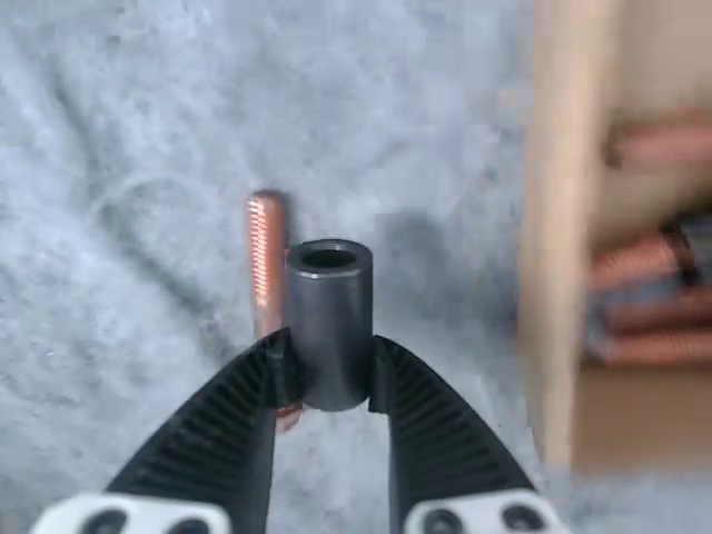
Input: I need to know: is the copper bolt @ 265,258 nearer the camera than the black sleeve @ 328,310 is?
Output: Nope.
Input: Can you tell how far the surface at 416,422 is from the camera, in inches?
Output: Looks like 3.8 in.
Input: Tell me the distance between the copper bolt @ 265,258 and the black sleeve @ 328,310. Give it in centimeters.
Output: It comes to 4.4 cm.
